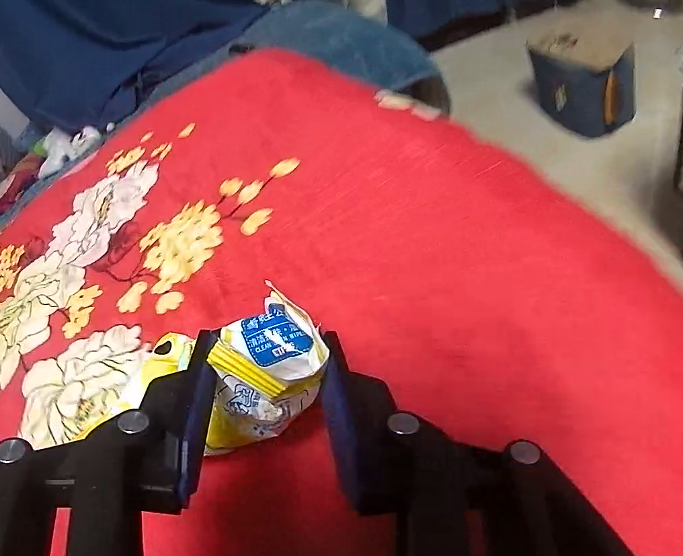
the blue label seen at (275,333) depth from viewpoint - 4.6 inches
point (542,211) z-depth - 6.6 inches
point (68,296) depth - 10.4 inches
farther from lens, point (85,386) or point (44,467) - point (85,386)
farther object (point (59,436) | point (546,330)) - point (59,436)
